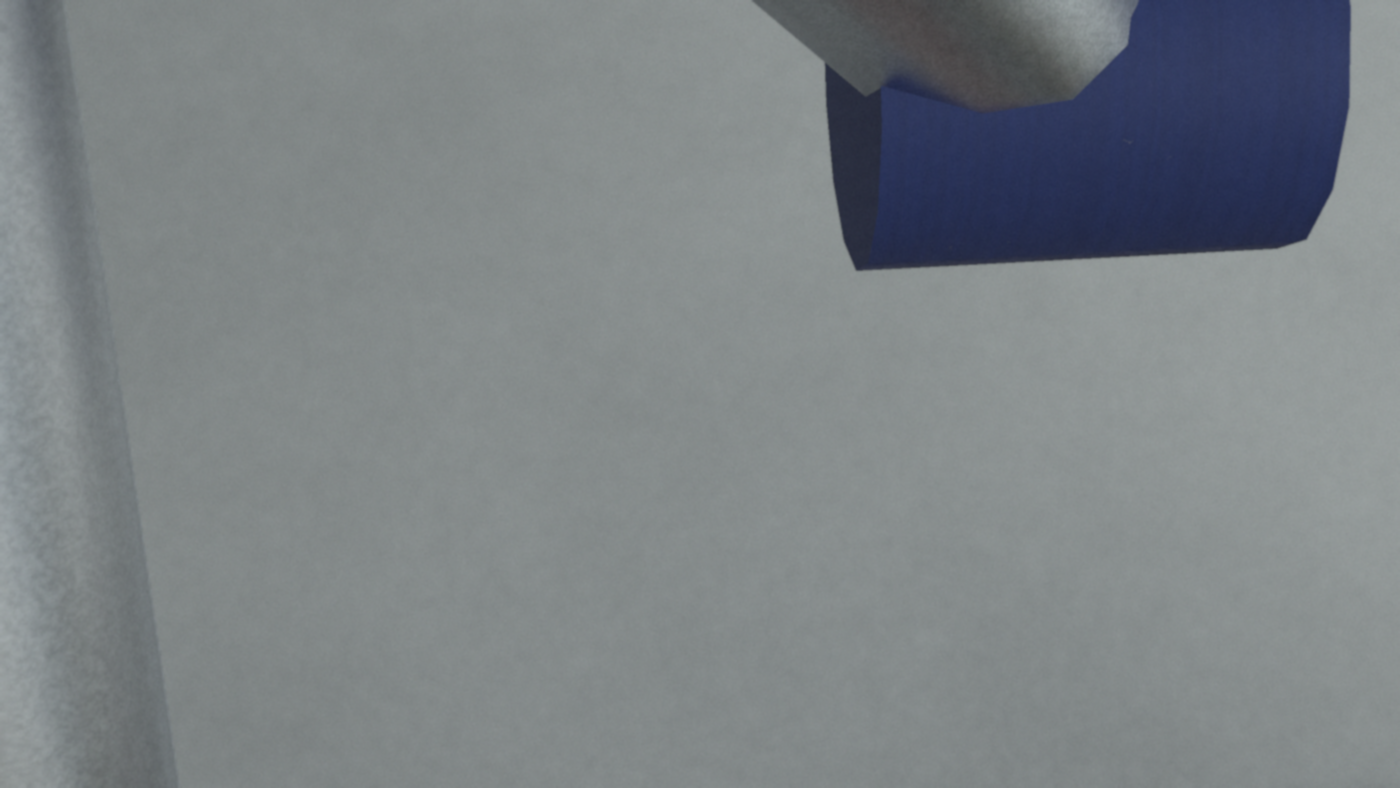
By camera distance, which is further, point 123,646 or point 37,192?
point 123,646

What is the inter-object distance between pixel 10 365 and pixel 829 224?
425mm

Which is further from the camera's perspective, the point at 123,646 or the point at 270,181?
the point at 270,181

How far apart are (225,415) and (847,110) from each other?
0.912ft

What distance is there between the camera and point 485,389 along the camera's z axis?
564mm

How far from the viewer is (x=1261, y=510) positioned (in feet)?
1.77

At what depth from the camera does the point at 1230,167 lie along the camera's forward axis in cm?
30.0

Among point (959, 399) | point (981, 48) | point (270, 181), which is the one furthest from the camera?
point (270, 181)

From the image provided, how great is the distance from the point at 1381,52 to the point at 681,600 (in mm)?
295

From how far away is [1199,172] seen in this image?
300 mm

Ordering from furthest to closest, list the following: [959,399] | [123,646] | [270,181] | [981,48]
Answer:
[270,181]
[959,399]
[981,48]
[123,646]

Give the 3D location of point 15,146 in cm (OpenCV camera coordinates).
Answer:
(-6.0, -2.2, 18.9)

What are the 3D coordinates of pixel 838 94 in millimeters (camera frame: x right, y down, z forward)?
(21, -46, 333)

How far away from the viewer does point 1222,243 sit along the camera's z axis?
314 mm

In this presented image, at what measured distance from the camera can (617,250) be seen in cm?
59.8

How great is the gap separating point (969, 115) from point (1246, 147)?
0.130ft

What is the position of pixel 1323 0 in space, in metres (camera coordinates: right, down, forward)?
(0.085, -0.053, 0.293)

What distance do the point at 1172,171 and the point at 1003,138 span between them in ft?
0.08

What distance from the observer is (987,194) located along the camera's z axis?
299 millimetres

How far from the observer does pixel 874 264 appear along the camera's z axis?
0.32 metres

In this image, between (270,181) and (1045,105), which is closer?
(1045,105)

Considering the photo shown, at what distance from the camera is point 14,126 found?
0.19 m

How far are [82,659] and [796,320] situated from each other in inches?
15.14
